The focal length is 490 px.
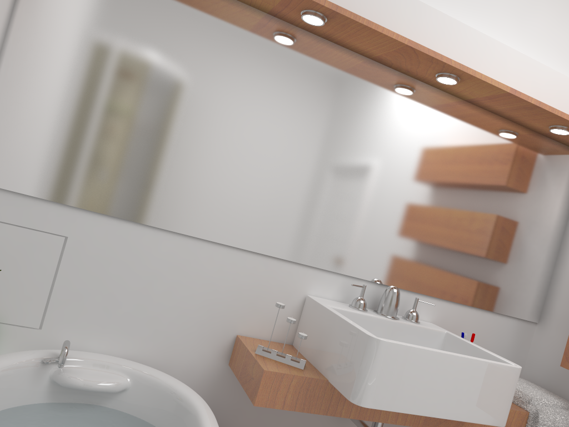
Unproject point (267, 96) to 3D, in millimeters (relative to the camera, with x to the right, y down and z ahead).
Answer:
(-65, -448, 1889)

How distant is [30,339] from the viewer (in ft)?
5.55

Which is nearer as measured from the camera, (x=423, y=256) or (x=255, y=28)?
(x=255, y=28)

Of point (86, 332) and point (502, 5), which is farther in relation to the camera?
point (502, 5)

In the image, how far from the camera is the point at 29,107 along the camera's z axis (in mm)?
1617

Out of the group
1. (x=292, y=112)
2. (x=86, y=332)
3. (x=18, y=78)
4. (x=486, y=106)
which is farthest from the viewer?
(x=486, y=106)

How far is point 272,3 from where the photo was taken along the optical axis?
1.76 metres

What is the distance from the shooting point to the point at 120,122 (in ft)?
5.64

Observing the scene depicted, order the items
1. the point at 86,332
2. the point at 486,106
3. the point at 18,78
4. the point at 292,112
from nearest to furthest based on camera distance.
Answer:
the point at 18,78 < the point at 86,332 < the point at 292,112 < the point at 486,106

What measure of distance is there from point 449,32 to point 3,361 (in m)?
1.97

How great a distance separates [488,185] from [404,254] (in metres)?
0.53

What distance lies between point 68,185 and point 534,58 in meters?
2.12

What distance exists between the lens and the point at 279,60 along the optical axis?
1891 mm

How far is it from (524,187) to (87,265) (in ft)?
6.47

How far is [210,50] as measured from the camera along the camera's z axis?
5.90 ft

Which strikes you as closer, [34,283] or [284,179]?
[34,283]

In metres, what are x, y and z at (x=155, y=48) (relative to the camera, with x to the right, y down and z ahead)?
(-0.45, -0.58, 1.73)

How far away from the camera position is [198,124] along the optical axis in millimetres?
1810

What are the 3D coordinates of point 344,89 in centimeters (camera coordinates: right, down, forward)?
(24, -50, 200)

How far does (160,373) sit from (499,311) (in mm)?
1623

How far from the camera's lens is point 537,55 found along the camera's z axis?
233cm

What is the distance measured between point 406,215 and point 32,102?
4.95 ft

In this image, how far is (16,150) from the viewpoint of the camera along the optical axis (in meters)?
1.62
